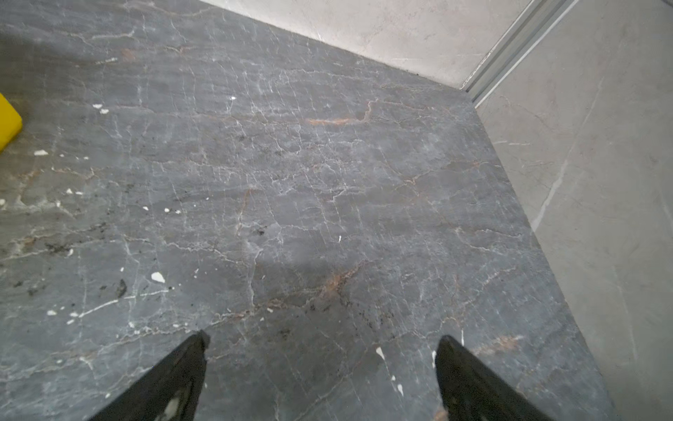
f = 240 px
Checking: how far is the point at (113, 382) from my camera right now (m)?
It's roughly 0.125 meters from the lens.
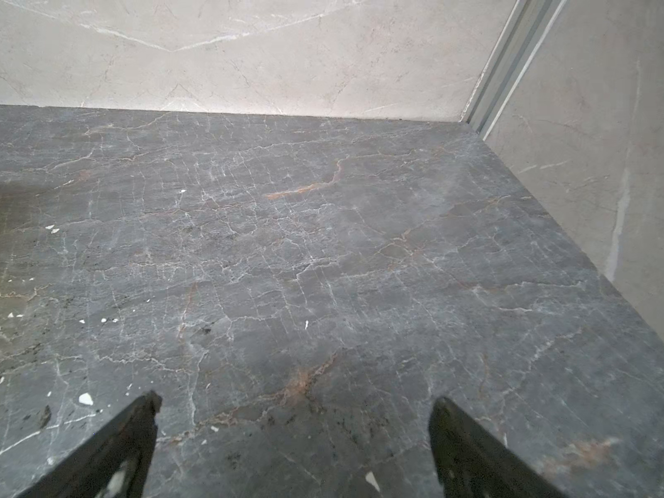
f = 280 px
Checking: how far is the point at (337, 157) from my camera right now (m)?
It's roughly 0.334 meters from the lens.
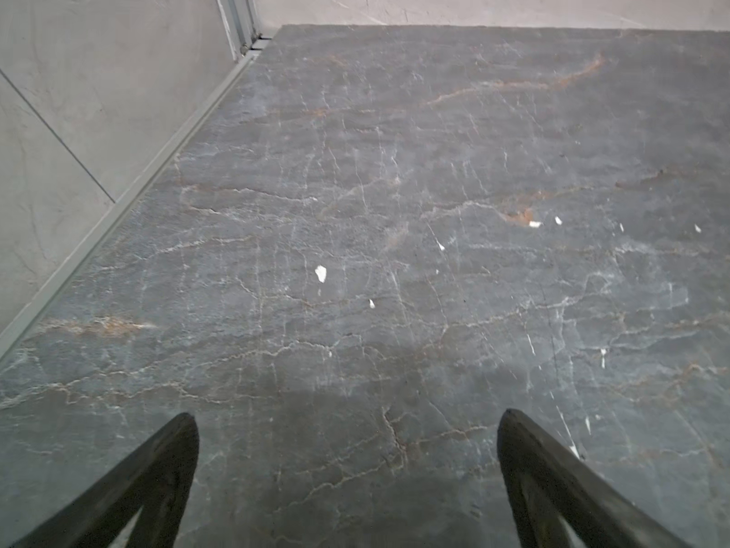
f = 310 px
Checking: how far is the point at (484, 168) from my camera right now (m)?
It's roughly 0.227 meters from the lens.
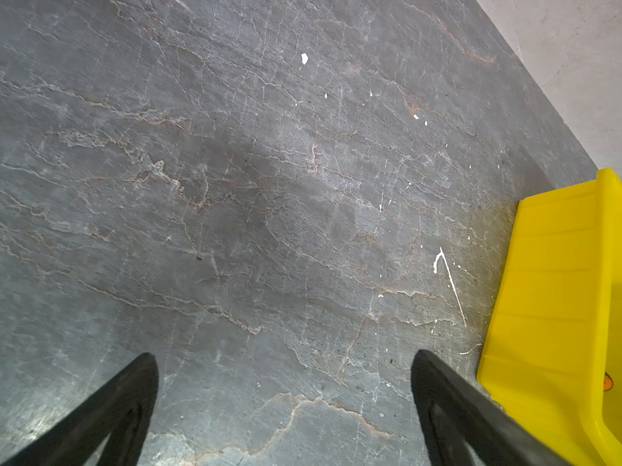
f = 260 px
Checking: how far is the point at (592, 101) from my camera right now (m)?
It's roughly 0.451 meters from the lens.
